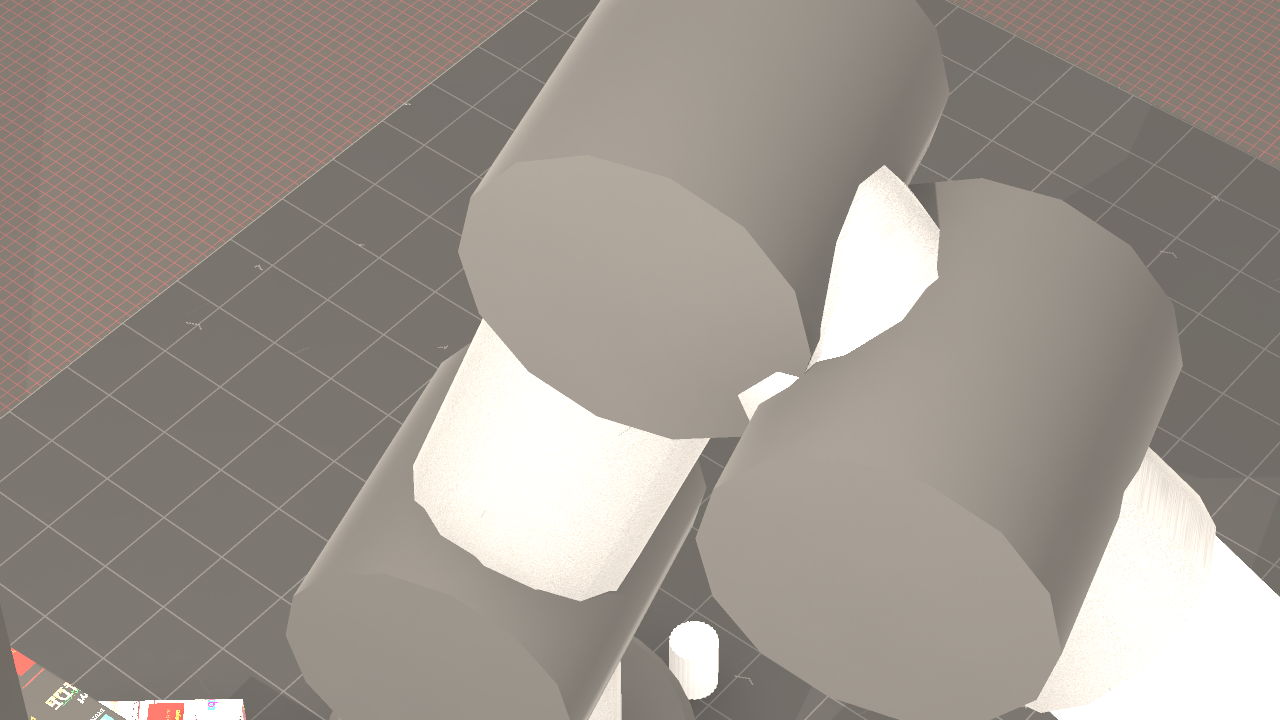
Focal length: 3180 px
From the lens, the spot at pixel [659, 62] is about 84 cm away.
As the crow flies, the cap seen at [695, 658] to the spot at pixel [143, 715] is 20 cm.
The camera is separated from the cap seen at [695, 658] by 117 cm.
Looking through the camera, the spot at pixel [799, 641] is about 86 cm away.
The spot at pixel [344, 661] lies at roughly 103 cm from the camera.
